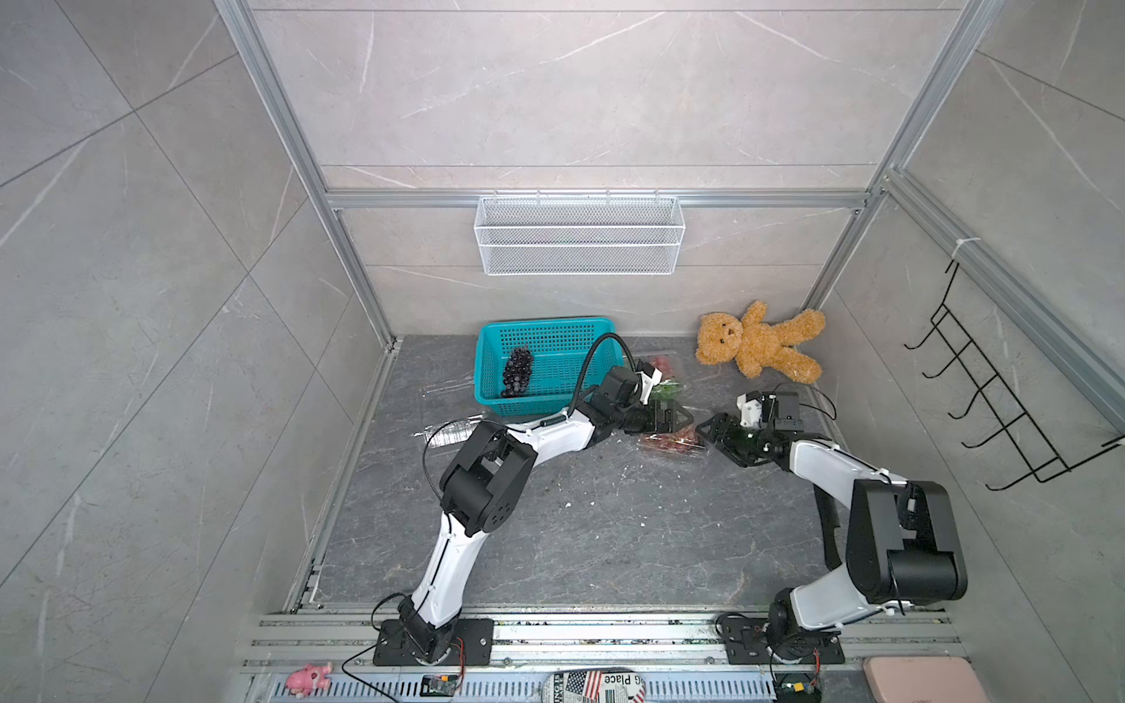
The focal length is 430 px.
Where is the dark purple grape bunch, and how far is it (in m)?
(516, 372), 1.107 m
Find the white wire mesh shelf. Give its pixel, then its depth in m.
(514, 241), 0.900 m
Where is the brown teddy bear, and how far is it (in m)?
(750, 340), 1.127 m
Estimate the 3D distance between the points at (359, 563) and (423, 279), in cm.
67.3
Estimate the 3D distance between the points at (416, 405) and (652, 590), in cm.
68.4
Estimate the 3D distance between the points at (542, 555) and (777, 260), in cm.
89.7
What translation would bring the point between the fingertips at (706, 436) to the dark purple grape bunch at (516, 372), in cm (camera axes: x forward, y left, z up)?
16.0, 44.2, 14.2
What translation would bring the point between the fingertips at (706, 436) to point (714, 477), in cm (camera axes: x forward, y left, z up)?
1.5, -2.3, -9.3
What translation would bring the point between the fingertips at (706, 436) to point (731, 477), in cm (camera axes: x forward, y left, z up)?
1.3, -6.1, -9.4
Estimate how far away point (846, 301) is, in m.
1.075
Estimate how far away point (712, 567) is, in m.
0.839
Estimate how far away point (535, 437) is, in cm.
60.1
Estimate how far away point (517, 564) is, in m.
0.842
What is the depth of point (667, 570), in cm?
83.6
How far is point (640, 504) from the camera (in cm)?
92.1
